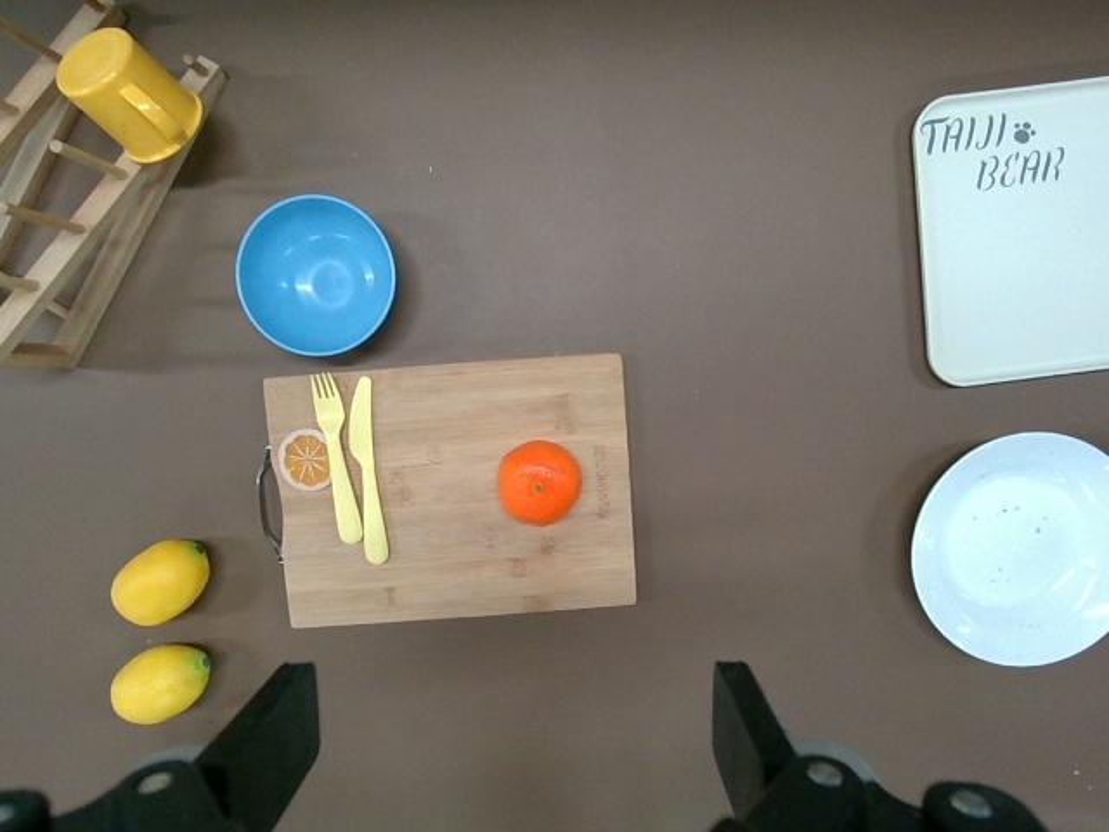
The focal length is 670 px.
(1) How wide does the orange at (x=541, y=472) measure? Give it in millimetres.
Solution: approx. 71mm
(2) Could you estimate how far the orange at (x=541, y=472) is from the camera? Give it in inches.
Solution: approx. 22.3in
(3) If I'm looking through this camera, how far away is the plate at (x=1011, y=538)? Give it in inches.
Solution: approx. 25.3in
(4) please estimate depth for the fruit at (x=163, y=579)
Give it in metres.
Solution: approx. 0.588m
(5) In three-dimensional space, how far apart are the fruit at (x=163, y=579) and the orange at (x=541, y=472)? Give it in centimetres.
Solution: approx. 34.8cm
